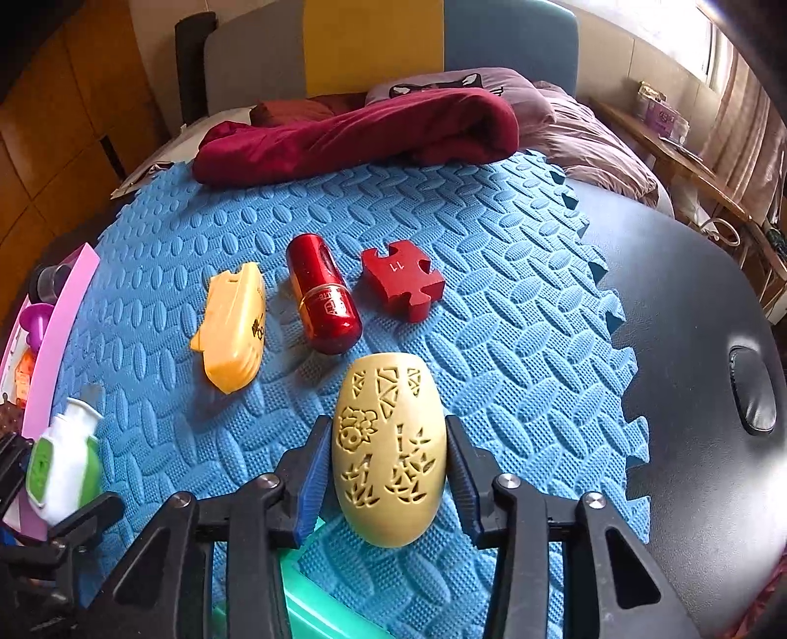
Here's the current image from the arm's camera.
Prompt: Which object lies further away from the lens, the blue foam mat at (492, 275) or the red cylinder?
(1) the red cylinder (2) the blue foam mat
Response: (2) the blue foam mat

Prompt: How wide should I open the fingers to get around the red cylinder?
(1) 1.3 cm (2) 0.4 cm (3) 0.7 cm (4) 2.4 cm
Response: (4) 2.4 cm

